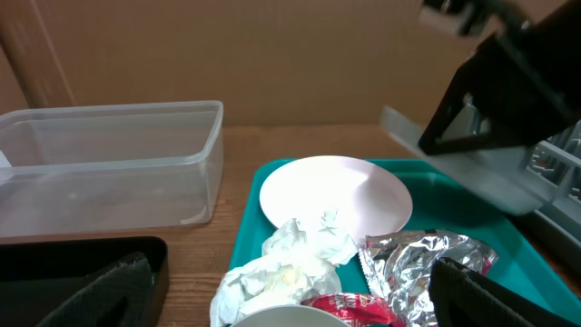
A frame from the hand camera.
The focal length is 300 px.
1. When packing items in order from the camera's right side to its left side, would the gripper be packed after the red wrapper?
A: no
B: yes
B: yes
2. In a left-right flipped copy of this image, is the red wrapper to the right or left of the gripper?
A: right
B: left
B: left
